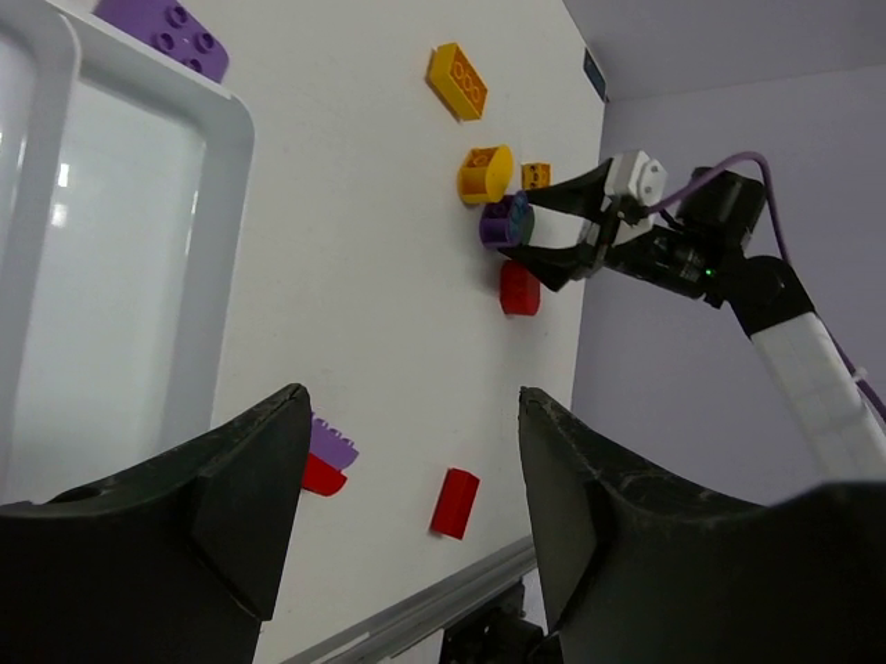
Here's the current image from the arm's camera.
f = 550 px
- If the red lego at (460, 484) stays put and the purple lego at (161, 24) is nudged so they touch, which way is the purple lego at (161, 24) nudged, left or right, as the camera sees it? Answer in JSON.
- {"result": "right"}
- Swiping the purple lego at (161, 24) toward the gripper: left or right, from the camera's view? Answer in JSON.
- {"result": "right"}
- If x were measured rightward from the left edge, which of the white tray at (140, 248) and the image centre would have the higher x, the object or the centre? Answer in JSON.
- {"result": "the centre"}
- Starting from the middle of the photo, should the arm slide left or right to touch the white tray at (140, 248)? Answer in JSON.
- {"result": "left"}
